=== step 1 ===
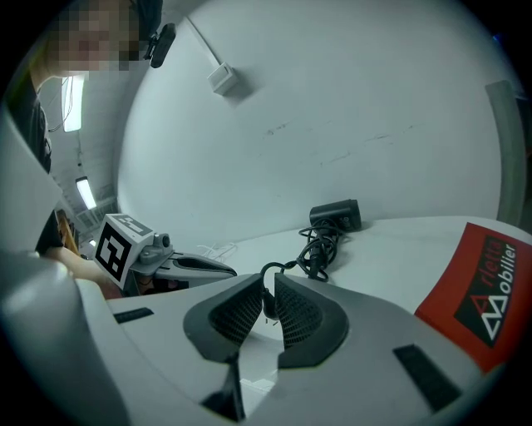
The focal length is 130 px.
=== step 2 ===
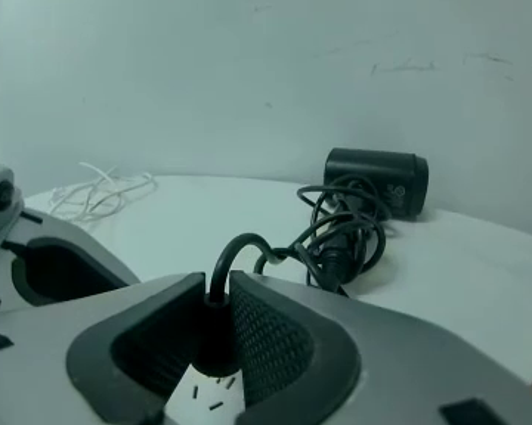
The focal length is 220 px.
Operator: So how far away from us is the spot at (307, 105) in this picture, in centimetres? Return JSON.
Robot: {"estimate_cm": 30.8}
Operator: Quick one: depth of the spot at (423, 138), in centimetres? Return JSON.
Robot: {"estimate_cm": 28.9}
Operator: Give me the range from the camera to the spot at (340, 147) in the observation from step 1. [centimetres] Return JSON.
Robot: {"estimate_cm": 28.6}
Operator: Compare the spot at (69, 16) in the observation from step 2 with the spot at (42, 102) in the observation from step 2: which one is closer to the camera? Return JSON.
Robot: {"estimate": "spot at (69, 16) in the observation from step 2"}
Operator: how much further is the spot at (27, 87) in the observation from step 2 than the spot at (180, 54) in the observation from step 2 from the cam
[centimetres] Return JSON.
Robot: {"estimate_cm": 15.1}
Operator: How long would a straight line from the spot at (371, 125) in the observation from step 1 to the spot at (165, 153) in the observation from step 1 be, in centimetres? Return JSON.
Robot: {"estimate_cm": 90.1}
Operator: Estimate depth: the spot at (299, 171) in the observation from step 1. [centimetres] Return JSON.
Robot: {"estimate_cm": 35.4}
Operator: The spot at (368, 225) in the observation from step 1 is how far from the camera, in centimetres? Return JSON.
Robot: {"estimate_cm": 24.8}
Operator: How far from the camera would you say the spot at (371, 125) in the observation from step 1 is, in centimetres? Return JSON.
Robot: {"estimate_cm": 23.0}
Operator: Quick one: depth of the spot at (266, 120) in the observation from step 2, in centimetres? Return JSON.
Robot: {"estimate_cm": 33.5}
